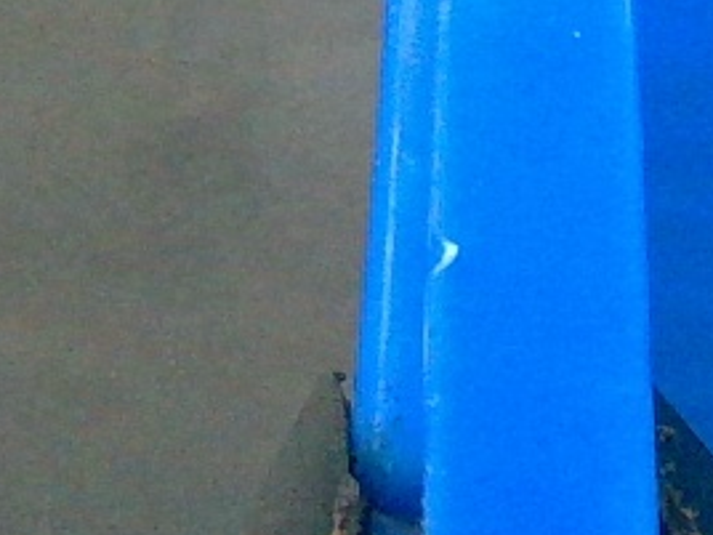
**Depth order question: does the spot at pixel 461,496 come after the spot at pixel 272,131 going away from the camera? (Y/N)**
N

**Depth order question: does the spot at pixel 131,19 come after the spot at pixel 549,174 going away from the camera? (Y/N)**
Y

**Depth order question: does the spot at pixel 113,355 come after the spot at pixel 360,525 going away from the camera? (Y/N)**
Y

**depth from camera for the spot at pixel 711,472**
84 millimeters

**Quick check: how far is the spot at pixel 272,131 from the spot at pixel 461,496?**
625 millimeters

